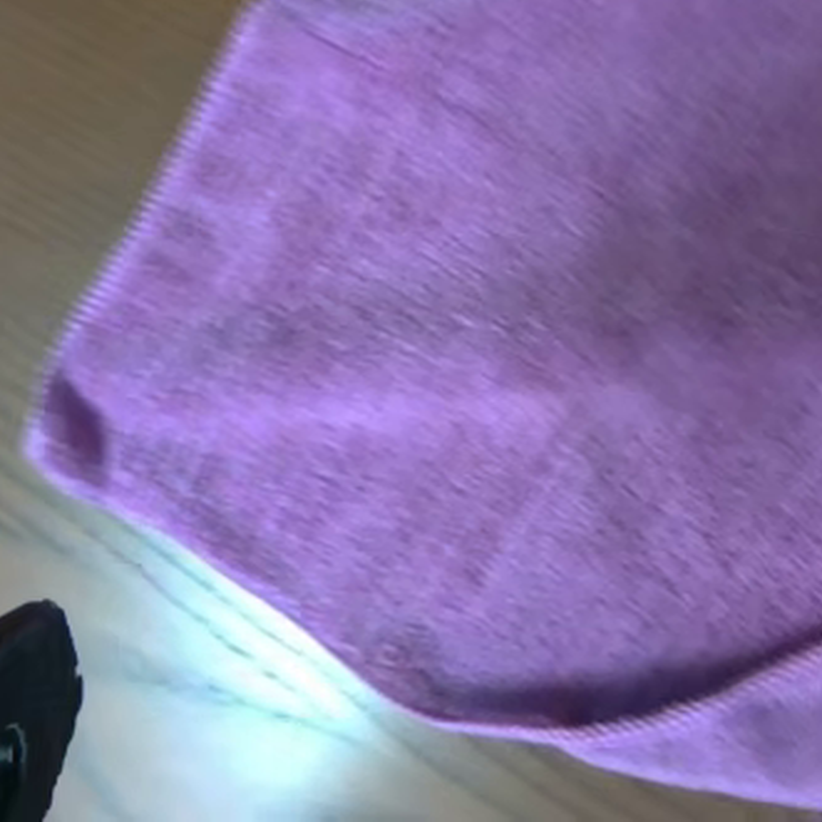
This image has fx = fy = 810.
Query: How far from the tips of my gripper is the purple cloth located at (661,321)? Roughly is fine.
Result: 13 centimetres.
